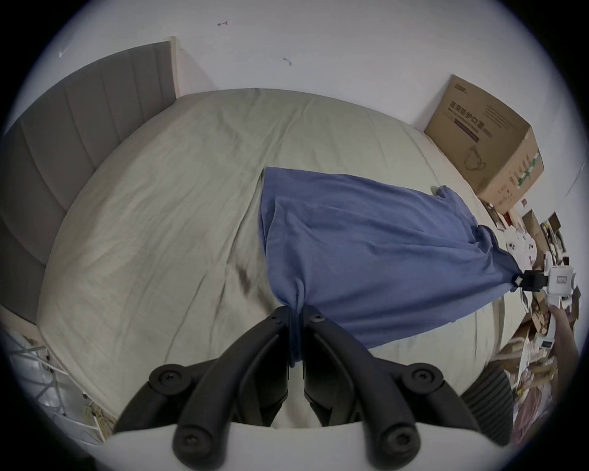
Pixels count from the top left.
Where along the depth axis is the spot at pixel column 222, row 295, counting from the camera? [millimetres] Roughly 181 mm.
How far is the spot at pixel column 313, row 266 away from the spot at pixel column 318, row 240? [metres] Roughly 0.039 m.
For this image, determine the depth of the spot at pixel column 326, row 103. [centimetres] Roughly 62.0 cm.
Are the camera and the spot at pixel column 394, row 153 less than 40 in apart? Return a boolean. True
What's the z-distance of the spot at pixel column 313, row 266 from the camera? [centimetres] Roughly 19.9 cm.
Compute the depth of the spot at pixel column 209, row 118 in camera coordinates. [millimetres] Roughly 413 mm.
